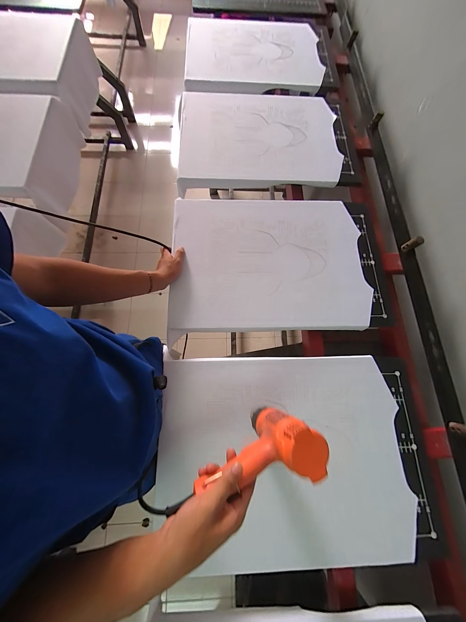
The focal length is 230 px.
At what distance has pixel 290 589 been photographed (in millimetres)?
553

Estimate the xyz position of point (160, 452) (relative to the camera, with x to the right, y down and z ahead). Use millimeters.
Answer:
(-155, 302, 485)

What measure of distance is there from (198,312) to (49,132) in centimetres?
102.3

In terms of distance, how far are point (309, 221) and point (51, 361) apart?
70.1 cm

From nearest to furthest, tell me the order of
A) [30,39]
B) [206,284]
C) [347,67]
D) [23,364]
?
[23,364]
[206,284]
[30,39]
[347,67]

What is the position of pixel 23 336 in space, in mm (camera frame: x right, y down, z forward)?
(-200, 24, 217)

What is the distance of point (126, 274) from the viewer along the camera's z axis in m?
0.497

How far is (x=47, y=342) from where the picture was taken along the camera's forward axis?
240mm

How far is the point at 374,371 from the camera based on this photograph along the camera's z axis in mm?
561

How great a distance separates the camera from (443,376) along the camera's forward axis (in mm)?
573

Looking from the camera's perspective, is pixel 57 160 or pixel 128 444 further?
pixel 57 160

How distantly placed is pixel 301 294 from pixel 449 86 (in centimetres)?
82.5

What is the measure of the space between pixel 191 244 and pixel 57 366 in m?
0.492

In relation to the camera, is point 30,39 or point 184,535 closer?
point 184,535

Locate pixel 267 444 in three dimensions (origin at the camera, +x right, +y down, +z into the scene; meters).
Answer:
(0.052, 0.199, 0.340)

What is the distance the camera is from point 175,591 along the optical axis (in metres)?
0.553

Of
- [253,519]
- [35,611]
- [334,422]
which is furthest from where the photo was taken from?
[334,422]

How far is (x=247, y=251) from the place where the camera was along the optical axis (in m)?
0.660

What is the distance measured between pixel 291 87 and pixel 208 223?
79.7 cm

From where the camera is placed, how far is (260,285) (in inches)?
24.67

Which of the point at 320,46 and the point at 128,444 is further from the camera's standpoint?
the point at 320,46

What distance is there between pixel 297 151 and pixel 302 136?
51 millimetres

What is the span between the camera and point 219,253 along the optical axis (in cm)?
65.8
